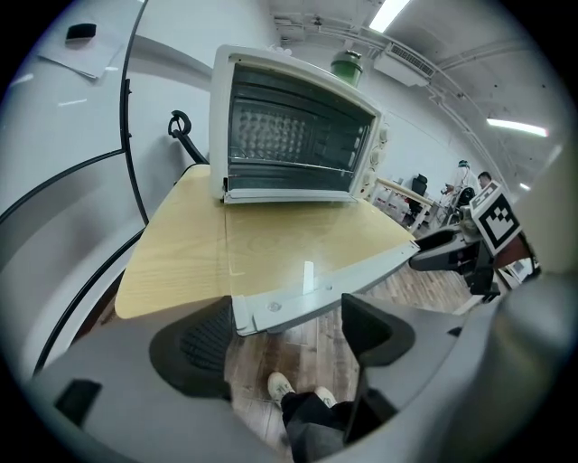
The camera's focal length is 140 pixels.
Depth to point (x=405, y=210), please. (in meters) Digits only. 2.522
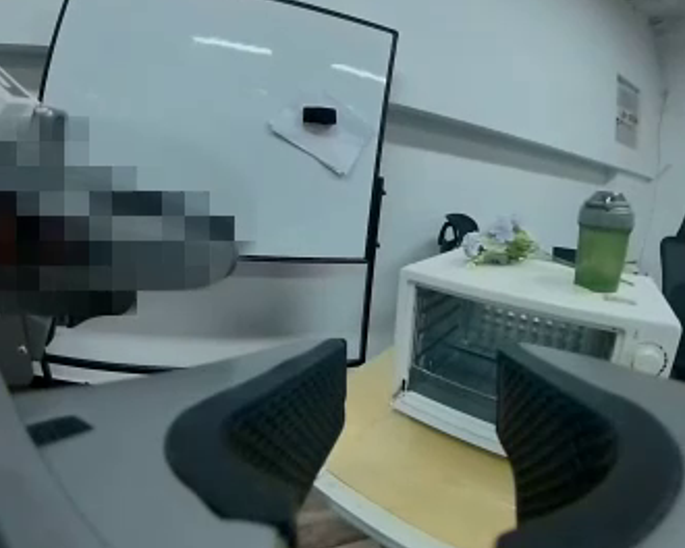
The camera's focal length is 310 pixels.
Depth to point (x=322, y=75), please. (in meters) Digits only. 0.956
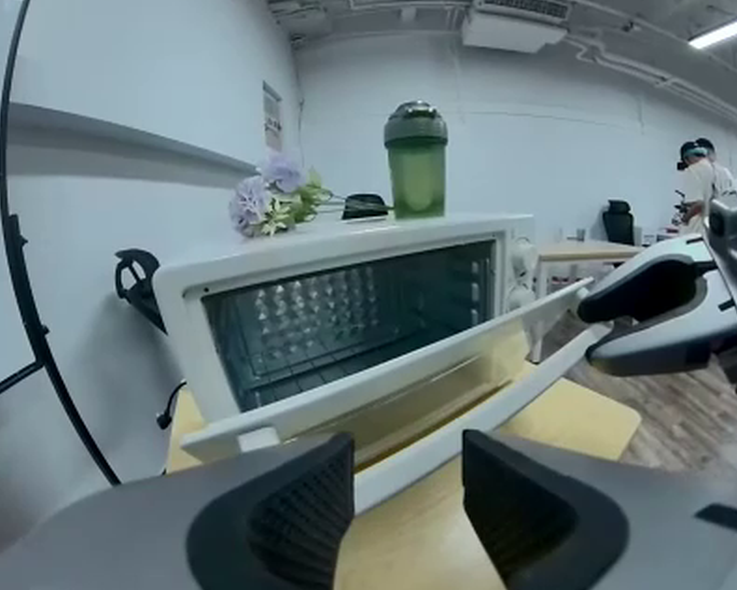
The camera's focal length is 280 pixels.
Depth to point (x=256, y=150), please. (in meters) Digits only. 2.002
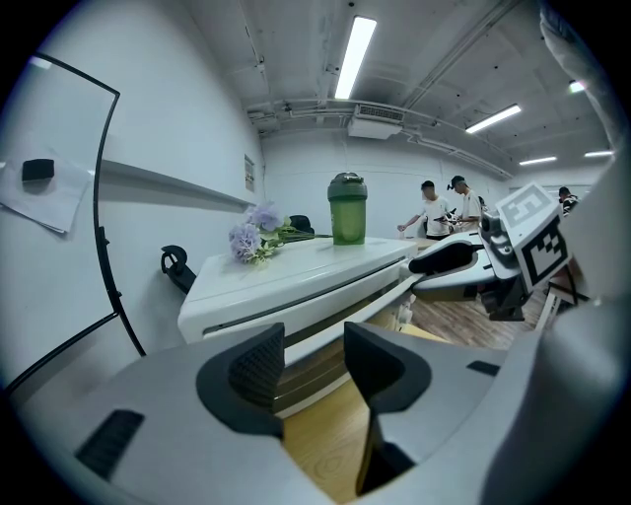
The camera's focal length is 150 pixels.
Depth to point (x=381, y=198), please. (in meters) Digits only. 3.094
